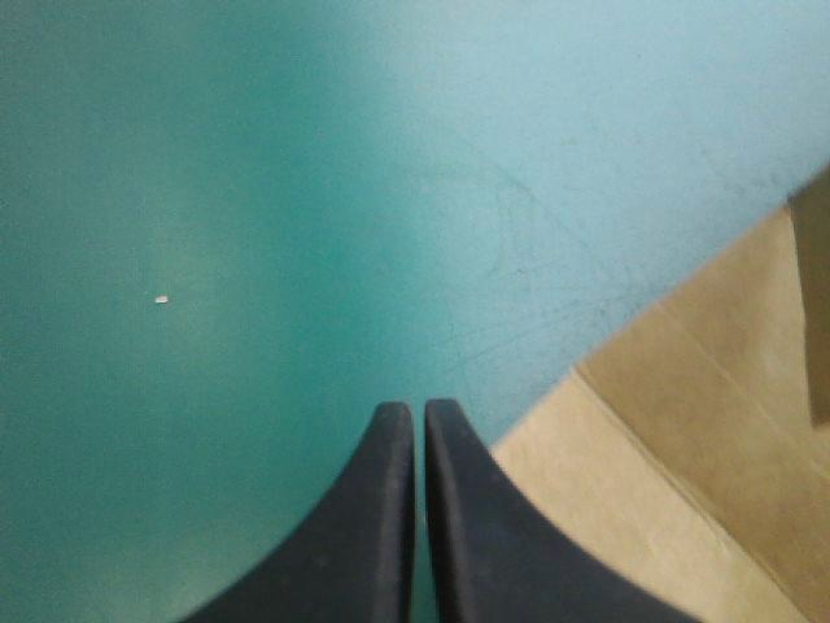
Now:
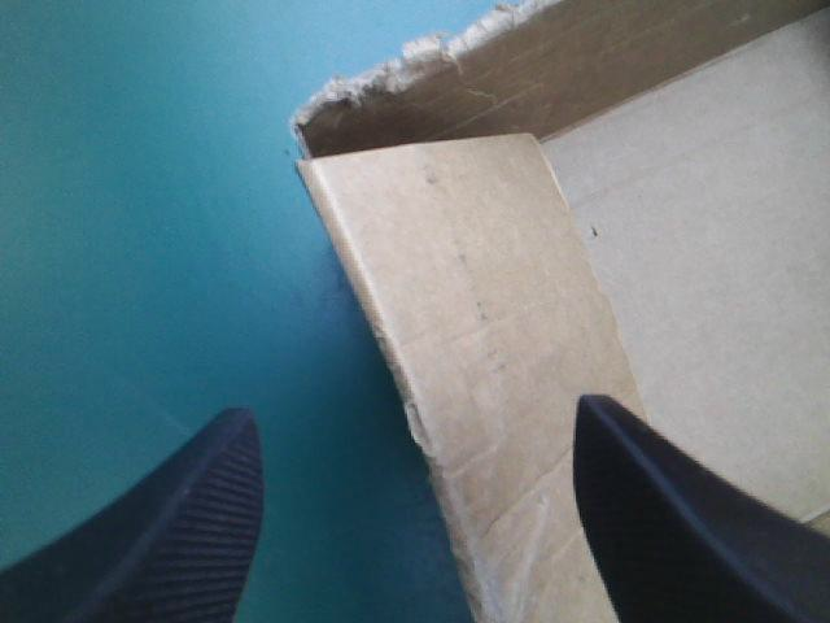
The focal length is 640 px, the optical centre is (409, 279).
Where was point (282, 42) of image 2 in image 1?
[645, 0]
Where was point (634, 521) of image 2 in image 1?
on the gripper
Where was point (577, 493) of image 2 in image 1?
on the gripper
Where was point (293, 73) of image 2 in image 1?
[651, 16]
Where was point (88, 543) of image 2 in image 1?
on the gripper
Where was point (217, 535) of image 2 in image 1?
on the gripper
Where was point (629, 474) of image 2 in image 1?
on the gripper
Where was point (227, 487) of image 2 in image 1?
on the gripper
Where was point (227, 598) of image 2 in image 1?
on the gripper
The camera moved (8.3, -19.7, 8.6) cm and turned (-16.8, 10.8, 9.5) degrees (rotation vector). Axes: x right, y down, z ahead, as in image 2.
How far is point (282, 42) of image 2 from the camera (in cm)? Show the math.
In image 1: (645, 0)
Lens distortion: small
Without the rotation = (645, 0) rotated by (16.8, -10.8, -9.5) degrees = (476, -276)
Parallax in y = -276 - 42 = -318 px
Pixels from centre = -276 - 279 = -555 px
Depth = (focal length * move down - pixels from centre * move ahead) / parallax = (640 * (-19.7) - (-555) * 8.6) / (-318) = (-12608 - (-4773)) / (-318) = -7835 / (-318) = 24.6 cm
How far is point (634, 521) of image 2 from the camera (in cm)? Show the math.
In image 1: it moves with the camera, so can't triangulate
Depth by eye: about 9.2 cm
